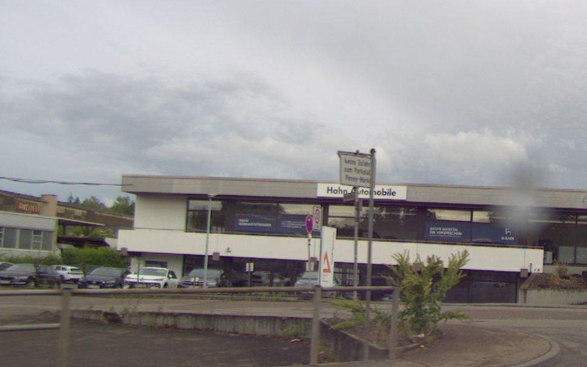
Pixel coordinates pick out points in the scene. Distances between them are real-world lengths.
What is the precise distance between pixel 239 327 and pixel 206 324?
796 millimetres

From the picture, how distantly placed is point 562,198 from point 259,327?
23995 mm

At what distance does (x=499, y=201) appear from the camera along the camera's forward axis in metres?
32.6

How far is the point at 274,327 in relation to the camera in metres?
12.6

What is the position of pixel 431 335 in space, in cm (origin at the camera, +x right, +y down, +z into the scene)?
(208, 221, 874)

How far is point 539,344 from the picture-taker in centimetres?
788

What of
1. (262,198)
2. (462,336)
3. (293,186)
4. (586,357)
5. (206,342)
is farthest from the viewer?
(262,198)

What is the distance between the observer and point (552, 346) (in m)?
7.64

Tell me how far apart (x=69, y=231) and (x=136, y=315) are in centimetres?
7257

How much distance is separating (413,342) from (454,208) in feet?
106

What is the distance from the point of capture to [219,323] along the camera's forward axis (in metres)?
13.3

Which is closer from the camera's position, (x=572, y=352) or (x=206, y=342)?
(x=572, y=352)

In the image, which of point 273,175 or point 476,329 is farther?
point 273,175

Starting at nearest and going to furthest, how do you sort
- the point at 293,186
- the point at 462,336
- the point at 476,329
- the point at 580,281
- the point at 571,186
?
the point at 462,336, the point at 476,329, the point at 580,281, the point at 571,186, the point at 293,186

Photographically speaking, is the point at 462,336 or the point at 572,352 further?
the point at 462,336

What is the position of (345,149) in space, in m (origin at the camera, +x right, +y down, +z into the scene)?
(1.03, -0.64, 11.76)

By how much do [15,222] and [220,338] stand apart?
64127mm

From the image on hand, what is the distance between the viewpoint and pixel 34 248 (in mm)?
71231

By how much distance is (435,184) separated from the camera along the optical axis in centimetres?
3328

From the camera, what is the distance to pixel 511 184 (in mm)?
31993

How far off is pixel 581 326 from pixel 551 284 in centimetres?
1778

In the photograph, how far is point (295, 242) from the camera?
116 ft

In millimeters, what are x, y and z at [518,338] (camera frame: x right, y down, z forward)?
(3283, 2168, 8242)
